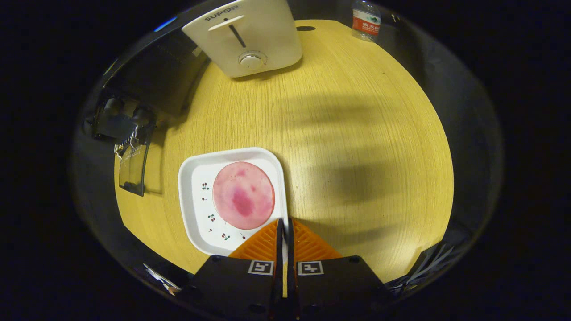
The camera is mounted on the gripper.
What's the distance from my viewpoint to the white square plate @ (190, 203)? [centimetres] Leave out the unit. 15.8
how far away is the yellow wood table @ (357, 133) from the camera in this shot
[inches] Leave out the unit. 5.4
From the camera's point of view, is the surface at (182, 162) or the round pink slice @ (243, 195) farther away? surface at (182, 162)
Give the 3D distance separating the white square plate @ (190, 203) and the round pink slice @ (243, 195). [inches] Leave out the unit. 3.6
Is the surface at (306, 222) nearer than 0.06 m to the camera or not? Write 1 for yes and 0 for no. 0
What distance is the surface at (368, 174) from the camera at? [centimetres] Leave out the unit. 13.0
